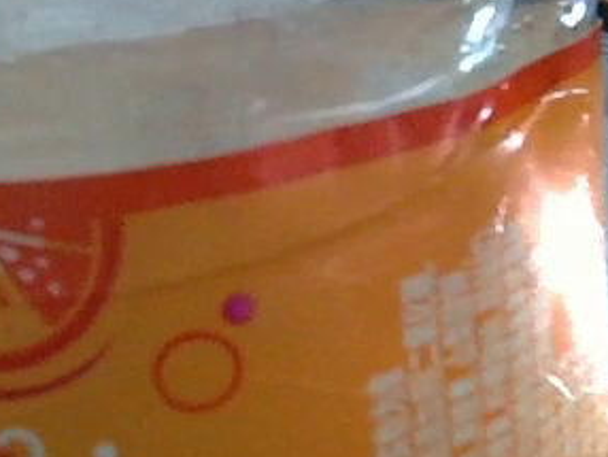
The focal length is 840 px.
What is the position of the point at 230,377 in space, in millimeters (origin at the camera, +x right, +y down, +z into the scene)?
(-4, 9, 52)

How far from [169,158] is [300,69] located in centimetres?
1.0

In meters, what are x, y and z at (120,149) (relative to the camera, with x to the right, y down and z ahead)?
(-0.011, -0.005, 0.050)

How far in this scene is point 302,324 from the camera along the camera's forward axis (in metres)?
0.052

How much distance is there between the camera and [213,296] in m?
0.051

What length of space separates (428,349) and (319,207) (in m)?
0.012

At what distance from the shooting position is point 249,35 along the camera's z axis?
0.178 feet

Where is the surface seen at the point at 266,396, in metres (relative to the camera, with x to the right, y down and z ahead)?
(-0.002, 0.010, 0.053)

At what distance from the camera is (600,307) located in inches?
2.64

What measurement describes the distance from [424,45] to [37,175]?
2.6cm

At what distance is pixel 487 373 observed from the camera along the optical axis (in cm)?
5.8

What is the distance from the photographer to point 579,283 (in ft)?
0.209

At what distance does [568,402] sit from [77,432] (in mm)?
35

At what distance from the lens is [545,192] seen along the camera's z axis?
5.9 cm

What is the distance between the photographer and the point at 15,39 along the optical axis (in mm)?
56

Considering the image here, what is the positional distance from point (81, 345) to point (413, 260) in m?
0.021

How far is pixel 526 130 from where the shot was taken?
0.057m
